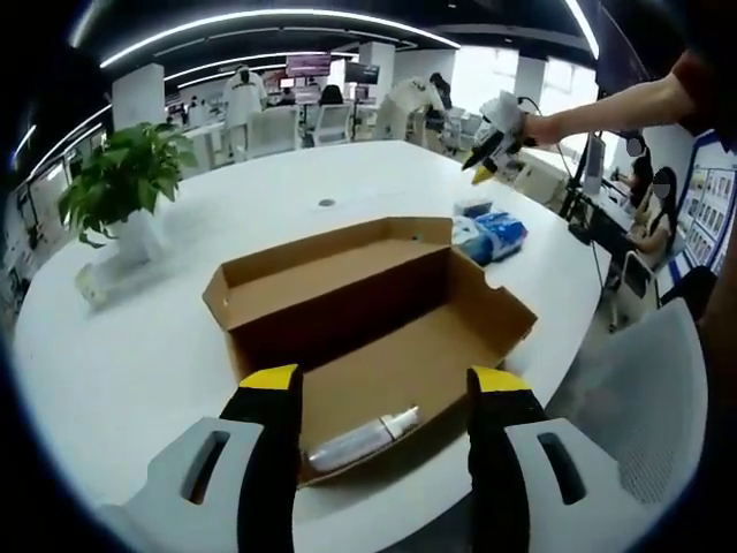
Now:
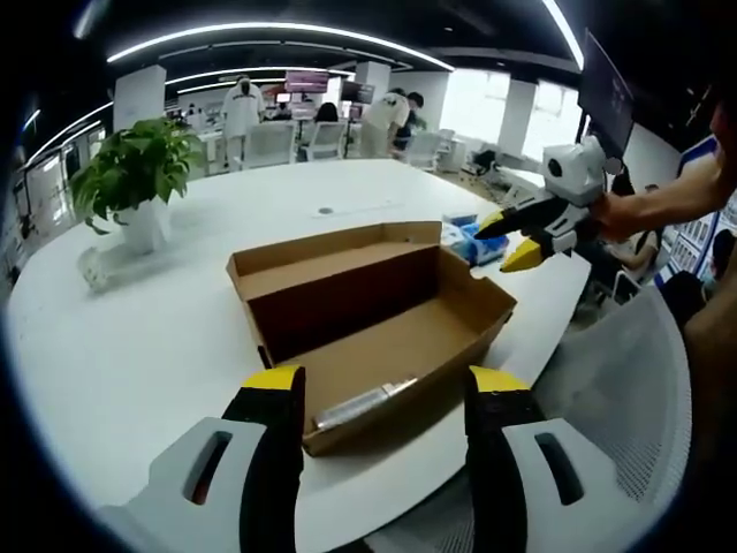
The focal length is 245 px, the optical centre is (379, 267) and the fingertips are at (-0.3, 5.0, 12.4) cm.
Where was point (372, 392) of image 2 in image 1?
[371, 425]
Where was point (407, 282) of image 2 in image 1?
[413, 291]
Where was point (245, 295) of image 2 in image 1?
[227, 323]
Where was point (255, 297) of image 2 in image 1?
[237, 326]
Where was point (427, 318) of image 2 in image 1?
[437, 330]
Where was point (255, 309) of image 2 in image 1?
[238, 337]
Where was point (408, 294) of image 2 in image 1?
[415, 302]
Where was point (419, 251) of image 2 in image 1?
[428, 255]
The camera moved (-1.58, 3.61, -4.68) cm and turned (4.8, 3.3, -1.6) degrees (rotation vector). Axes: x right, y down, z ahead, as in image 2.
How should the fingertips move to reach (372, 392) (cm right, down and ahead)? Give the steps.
Match in image 1: (371, 425)
Lens distortion: too large to triangulate
Estimated depth ≈ 23.0 cm
Right of the camera ≈ -0.7 cm
Down from the camera ≈ 13.0 cm
Offset = (right, down, depth) − fingertips = (-0.7, 13.0, 23.0) − (-0.3, 5.0, 12.4) = (-0.4, 8.0, 10.6) cm
If I closed now, would that point be between the fingertips? no
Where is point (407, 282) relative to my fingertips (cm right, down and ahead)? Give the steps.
Match in image 1: (413, 291)
Lens distortion: small
Corrected for the turn = (413, 291) rotated by (-4.8, -3.3, 1.6) degrees = (398, 312)
Shift in y = 312 − 282 = 30 px
Pixels from centre = 312 − 267 = 45 px
Depth = (focal length × move down − pixels from centre × move ahead) ÷ shift = (245 × 3.61 − 45 × (-4.68)) ÷ 30 = (884.45 − (-210.6)) ÷ 30 = 1095.05 ÷ 30 = 36.5 cm
Right of the camera = (x − centre x) × depth ÷ focal length = (407 − 379) × 36.5 ÷ 245 = 4.2 cm
Down from the camera = (y − centre y) × depth ÷ focal length = (282 − 267) × 36.5 ÷ 245 = 2.2 cm
Offset = (right, down, depth) − fingertips = (4.2, 2.2, 36.5) − (-0.3, 5.0, 12.4) = (4.5, -2.8, 24.1) cm
If I closed now, would that point be between the fingertips? no
